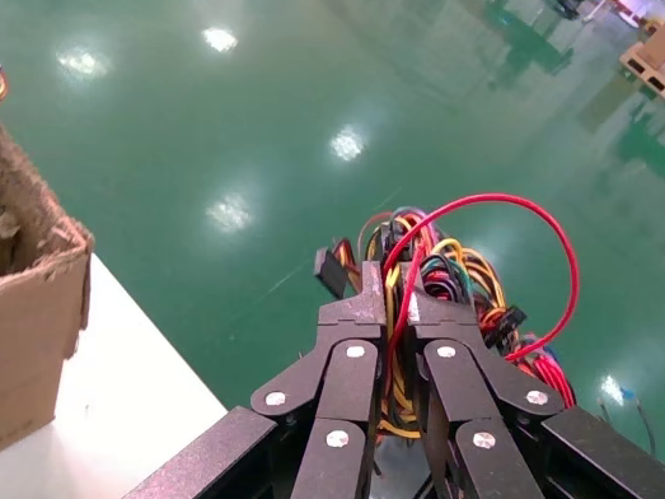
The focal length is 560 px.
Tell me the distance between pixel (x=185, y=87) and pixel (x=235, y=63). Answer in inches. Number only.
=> 14.3
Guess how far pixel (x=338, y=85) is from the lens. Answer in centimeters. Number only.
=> 277.6
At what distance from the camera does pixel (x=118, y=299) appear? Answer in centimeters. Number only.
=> 68.6
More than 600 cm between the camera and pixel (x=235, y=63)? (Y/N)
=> N
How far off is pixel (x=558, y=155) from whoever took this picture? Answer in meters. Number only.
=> 3.476
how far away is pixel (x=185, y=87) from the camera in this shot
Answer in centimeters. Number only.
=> 222.1
